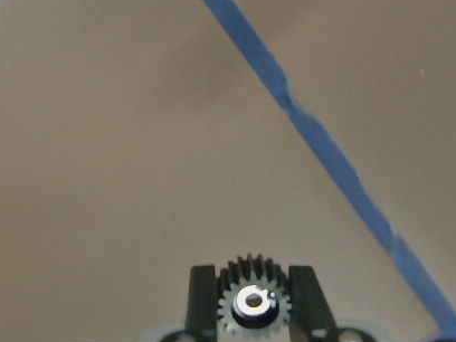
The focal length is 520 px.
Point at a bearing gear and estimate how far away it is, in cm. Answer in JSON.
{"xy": [254, 303], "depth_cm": 14.3}
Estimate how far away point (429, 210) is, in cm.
22.4
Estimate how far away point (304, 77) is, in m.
0.218
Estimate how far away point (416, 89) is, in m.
0.217
